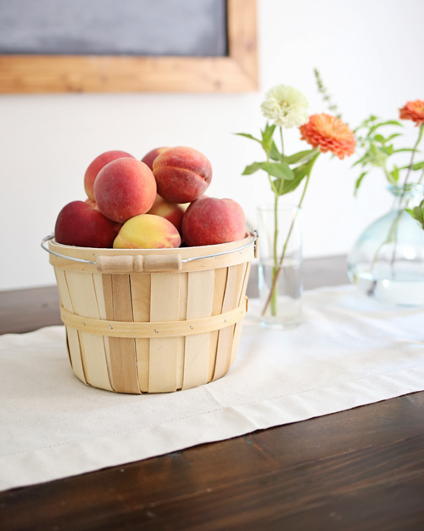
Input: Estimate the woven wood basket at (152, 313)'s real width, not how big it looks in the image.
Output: Around 198 millimetres across.
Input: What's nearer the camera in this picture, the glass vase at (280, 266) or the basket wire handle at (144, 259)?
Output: I'd say the basket wire handle.
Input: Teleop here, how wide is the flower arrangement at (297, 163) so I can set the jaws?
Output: Approximately 147 millimetres.
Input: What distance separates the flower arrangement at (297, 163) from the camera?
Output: Maybe 1063 millimetres.
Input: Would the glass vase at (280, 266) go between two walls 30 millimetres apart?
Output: No
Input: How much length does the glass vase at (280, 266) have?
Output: Approximately 169 millimetres.
